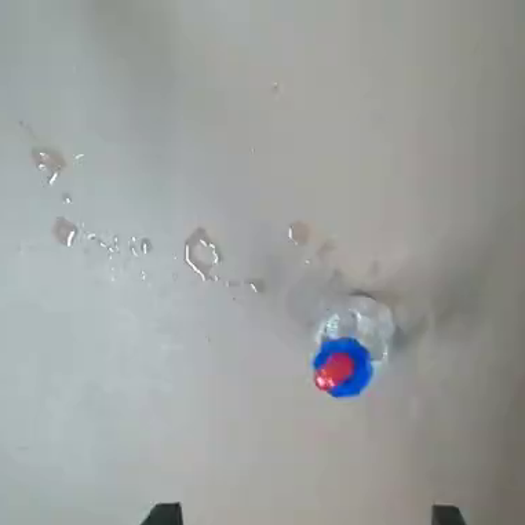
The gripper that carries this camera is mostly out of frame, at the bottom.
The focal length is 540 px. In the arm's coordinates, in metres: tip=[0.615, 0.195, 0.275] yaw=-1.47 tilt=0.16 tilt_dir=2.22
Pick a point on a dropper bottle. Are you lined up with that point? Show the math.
Dropper bottle: pixel (347, 356)
Where the gripper would land: (364, 370)
Offset right in the image ≈ -0.009 m
Offset up in the image ≈ 0.009 m
Image right, in the arm's axes = (cos(yaw), sin(yaw)) = (cos(-1.47), sin(-1.47)) = (0.101, -0.995)
Image up, in the arm's axes = (-sin(yaw), cos(yaw)) = (0.995, 0.101)
Move = offset right × image right + offset up × image up = -0.009 × (0.101, -0.995) + 0.009 × (0.995, 0.101) = (0.008, 0.010) m
New position = tip + move = (0.615, 0.195) + (0.008, 0.010) = (0.623, 0.205) m
Length of the move = √(0.008² + 0.010²) = 0.013 m
Lined up (within 0.02 m)? 0.013 < 0.02, so yes
